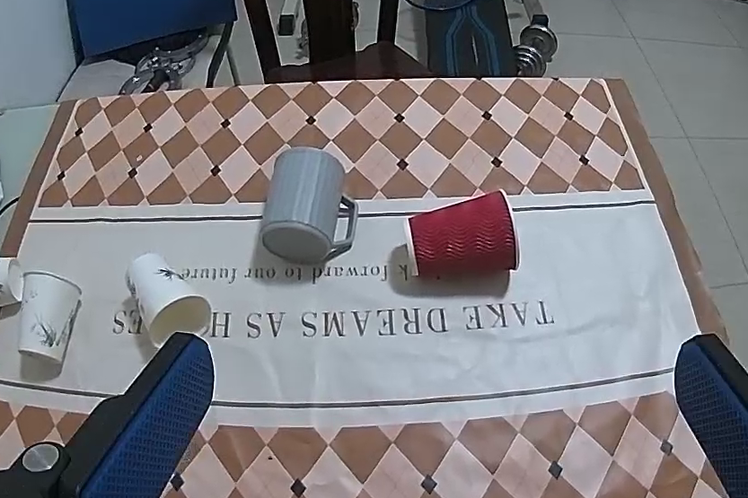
If the image were flipped only top to bottom, which side of the grey mug would the red paper cup be on, left or right? right
Of the red paper cup and the grey mug, how many sit further left in the photo than the grey mug: none or one? none
